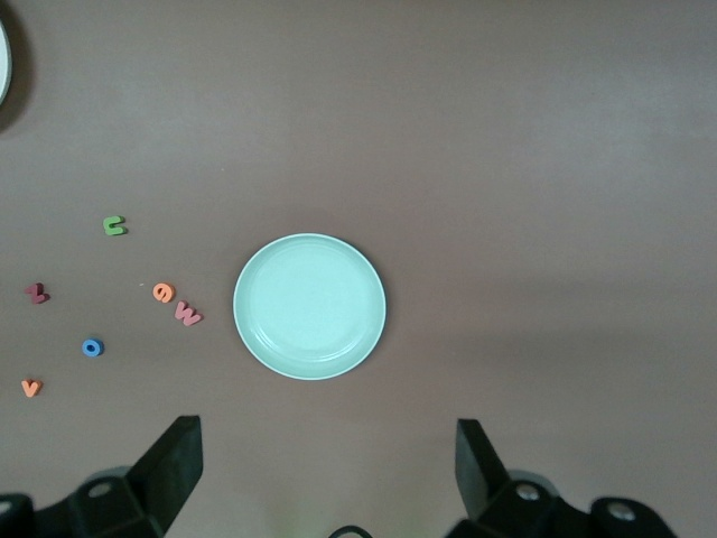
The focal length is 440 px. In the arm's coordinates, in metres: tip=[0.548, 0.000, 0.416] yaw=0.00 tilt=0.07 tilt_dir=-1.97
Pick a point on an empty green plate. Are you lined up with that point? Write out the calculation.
Empty green plate: at (310, 306)
Spot straight below the gripper: (357, 262)
Offset right in the image ≈ -0.064 m
Offset up in the image ≈ -0.061 m
Image right, in the arm's axes = (cos(yaw), sin(yaw)) = (cos(0.00), sin(0.00)) = (1.000, 0.000)
Image up, in the arm's axes = (-sin(yaw), cos(yaw)) = (0.000, 1.000)
Move = offset right · image right + offset up · image up = -0.064 · (1.000, 0.000) + (-0.061) · (0.000, 1.000) = (-0.064, -0.061) m
Target = tip + move = (0.548, 0.000) + (-0.064, -0.061) = (0.484, -0.061) m
Length of the move = √((-0.064)² + (-0.061)²) = 0.088 m
Lined up (within 0.02 m)? 0.088 ≥ 0.02, so no
